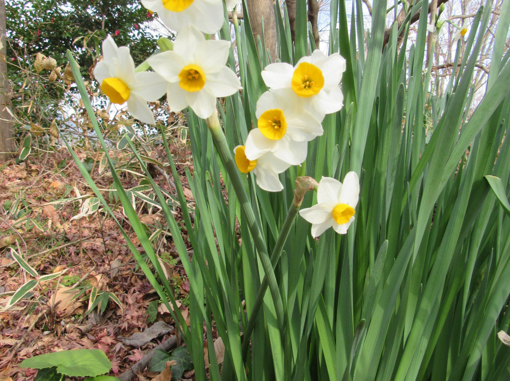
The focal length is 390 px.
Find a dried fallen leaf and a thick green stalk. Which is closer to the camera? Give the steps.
Dried fallen leaf: pixel (147, 335), depth: about 44.9 cm
Thick green stalk: pixel (247, 211), depth: about 16.6 cm
Depths: 16.6 < 44.9
Closer: thick green stalk
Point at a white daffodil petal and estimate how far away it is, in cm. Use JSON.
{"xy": [303, 127], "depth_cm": 14.6}
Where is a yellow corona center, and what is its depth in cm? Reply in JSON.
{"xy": [307, 80], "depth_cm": 14.7}
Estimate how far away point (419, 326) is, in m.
0.211
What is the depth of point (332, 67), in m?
0.153
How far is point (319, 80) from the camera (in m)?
0.146
